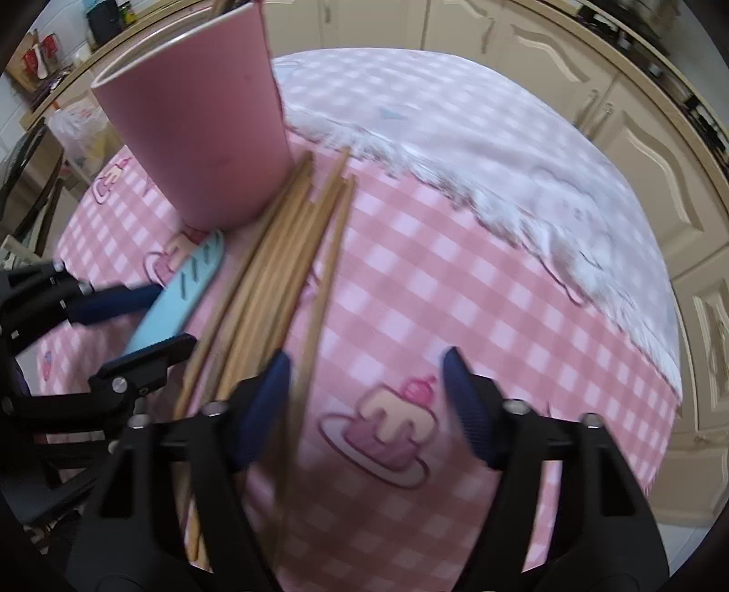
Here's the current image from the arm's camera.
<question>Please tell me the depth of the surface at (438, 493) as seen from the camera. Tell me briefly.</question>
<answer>Depth: 0.098 m.</answer>
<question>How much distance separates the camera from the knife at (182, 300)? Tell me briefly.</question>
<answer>0.124 m from the camera.</answer>
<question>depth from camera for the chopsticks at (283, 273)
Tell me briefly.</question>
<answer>Maybe 0.135 m.</answer>
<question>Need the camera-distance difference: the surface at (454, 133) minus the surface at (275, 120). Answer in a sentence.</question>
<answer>The surface at (454, 133) sits 0.052 m further back.</answer>
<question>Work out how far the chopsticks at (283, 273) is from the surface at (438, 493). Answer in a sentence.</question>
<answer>I get 0.130 m.</answer>
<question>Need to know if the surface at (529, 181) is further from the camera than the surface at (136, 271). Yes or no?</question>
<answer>Yes</answer>
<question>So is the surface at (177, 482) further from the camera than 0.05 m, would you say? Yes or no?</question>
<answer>Yes</answer>
